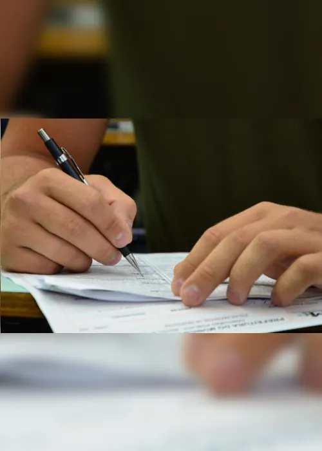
How long is the ballpoint pen, measured along its longest visible side, in centimeters?
=> 13.6 cm.
What width must the gripper clear to close on the ballpoint pen, in centimeters?
=> 0.8 cm.
How far away does the pen clip sit from the point where this was shot, in centimeters?
=> 49.8 cm.
Say the depth of the ballpoint pen. In centimeters, please.
=> 49.9 cm.
